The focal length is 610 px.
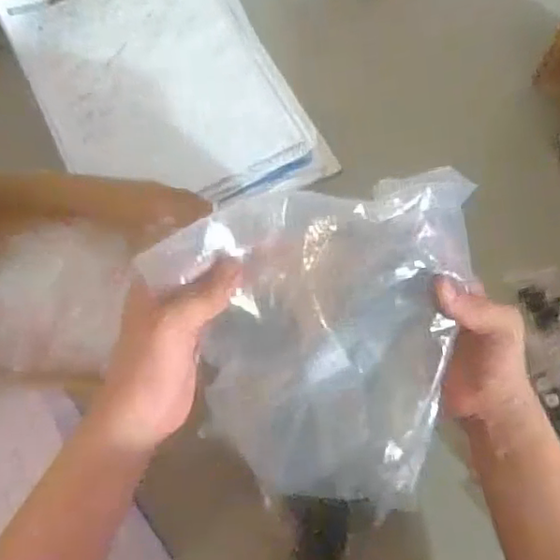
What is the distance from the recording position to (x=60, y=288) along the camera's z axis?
53.5cm

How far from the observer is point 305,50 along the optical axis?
2.275 ft

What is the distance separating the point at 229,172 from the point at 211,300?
22.3 cm

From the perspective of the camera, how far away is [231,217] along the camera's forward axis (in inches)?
15.54

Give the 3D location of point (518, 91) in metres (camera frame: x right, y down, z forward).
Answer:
(0.246, -0.195, 0.611)

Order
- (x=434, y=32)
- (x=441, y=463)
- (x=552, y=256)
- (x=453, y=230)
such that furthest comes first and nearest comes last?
(x=434, y=32)
(x=552, y=256)
(x=441, y=463)
(x=453, y=230)

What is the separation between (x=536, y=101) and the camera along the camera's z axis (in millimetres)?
599

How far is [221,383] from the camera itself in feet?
1.46

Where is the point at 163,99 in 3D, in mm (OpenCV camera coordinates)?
(-116, -180, 601)

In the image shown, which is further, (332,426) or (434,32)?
(434,32)

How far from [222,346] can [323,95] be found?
387 mm

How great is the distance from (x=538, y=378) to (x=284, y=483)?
22.4 centimetres

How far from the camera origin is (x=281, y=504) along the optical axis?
447mm

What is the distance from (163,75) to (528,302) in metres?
0.42

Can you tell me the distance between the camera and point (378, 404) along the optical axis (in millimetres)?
429

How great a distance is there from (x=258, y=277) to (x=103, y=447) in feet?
0.47

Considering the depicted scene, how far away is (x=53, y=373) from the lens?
0.52 metres

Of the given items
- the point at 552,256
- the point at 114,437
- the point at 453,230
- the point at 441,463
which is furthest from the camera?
the point at 552,256

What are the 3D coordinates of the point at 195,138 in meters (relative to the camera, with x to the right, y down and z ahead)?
(-0.083, -0.139, 0.589)

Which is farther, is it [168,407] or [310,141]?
[310,141]

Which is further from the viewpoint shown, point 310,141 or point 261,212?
point 310,141

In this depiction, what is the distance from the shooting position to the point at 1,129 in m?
0.66

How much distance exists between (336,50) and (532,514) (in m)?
0.52
